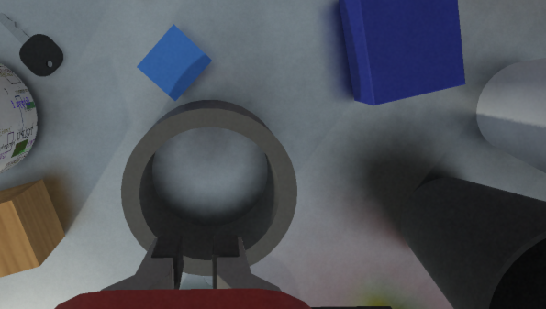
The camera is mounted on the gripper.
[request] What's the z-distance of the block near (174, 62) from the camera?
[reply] 21.6 cm from the camera.
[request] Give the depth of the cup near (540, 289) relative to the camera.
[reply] It's 25.0 cm away.
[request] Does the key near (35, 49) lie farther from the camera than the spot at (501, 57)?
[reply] nope
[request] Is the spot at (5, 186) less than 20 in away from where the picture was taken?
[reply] yep
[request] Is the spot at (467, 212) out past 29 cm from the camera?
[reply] nope
